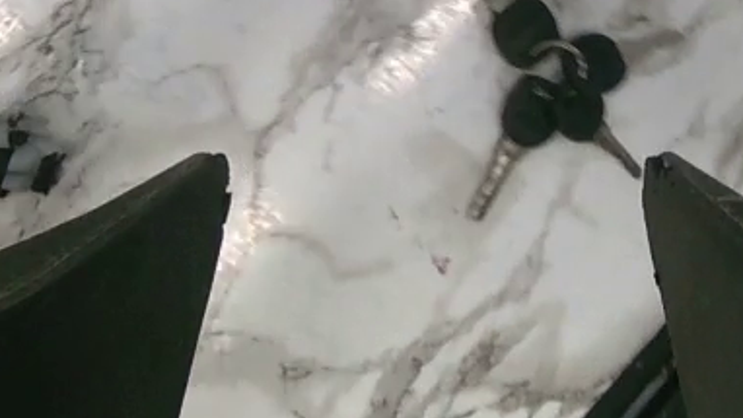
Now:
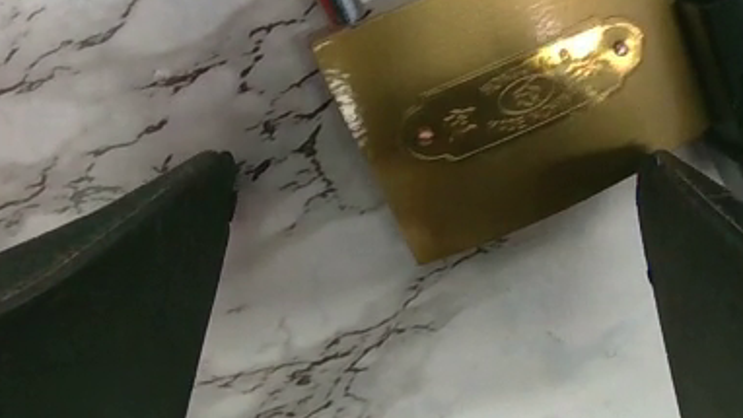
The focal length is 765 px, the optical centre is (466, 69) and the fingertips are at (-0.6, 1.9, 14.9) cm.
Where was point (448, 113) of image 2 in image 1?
out of view
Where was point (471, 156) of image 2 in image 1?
out of view
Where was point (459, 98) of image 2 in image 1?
out of view
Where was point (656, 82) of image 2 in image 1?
out of view
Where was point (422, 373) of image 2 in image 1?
[130, 19]
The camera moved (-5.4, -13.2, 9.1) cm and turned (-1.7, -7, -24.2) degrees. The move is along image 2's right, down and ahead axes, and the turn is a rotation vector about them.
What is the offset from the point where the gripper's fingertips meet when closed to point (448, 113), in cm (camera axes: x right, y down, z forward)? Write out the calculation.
In image 1: out of view, so can't triangulate
Depth ≈ 14.0 cm
Right of the camera = (x - centre x) · depth / focal length = (448 - 466) · 14.0 / 765 = -0.3 cm
Down from the camera = (y - centre y) · depth / focal length = (113 - 69) · 14.0 / 765 = 0.8 cm
From the fingertips = (right, down, depth) - fingertips = (-0.3, 0.8, 14.0) - (-0.6, 1.9, 14.9) = (0.3, -1.1, -0.9) cm
If I closed now, would that point be between the fingertips? maybe
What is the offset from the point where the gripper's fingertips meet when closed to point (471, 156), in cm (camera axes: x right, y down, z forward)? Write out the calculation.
In image 1: out of view, so can't triangulate
Depth ≈ 14.4 cm
Right of the camera = (x - centre x) · depth / focal length = (471 - 466) · 14.4 / 765 = 0.1 cm
Down from the camera = (y - centre y) · depth / focal length = (156 - 69) · 14.4 / 765 = 1.6 cm
From the fingertips = (right, down, depth) - fingertips = (0.1, 1.6, 14.4) - (-0.6, 1.9, 14.9) = (0.7, -0.3, -0.5) cm
If I closed now, would that point be between the fingertips? yes
